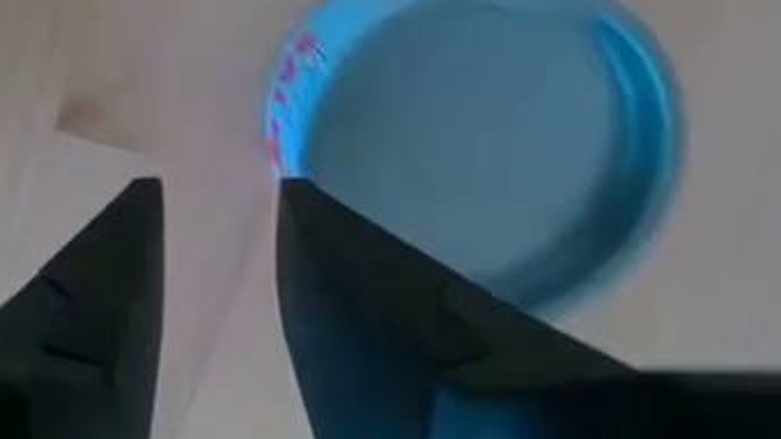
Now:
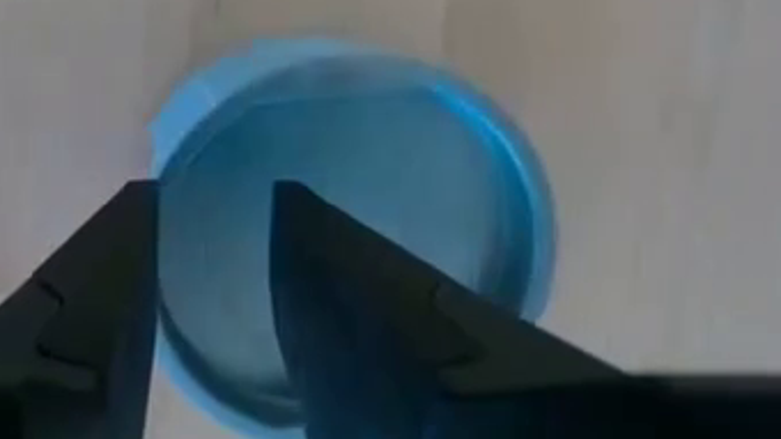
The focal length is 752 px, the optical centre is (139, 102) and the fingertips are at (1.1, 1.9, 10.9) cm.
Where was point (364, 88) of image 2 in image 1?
[507, 15]
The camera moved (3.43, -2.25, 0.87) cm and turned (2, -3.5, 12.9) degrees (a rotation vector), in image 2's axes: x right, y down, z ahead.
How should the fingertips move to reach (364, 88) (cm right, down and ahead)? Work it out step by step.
In image 1: (507, 15)
Lens distortion: small
Corrected for the turn = (507, 15) rotated by (-2, 3.5, -12.9) degrees = (536, -48)
Disparity in x = 536 − 364 = 172 px
Pixels from centre = 536 − 139 = 397 px
Depth = (focal length × move right − pixels from centre × move ahead) / disparity = (752 × 3.43 − 397 × 0.87) / 172 = (2579.36 − 345.39) / 172 = 2233.97 / 172 = 13.0 cm
Right of the camera = (x − centre x) × depth / focal length = (364 − 139) × 13.0 / 752 = 3.9 cm
Down from the camera = (y − centre y) × depth / focal length = (88 − 102) × 13.0 / 752 = -0.2 cm
Offset = (right, down, depth) − fingertips = (3.9, -0.2, 13.0) − (1.1, 1.9, 10.9) = (2.8, -2.1, 2.1) cm
Between the fingers? no
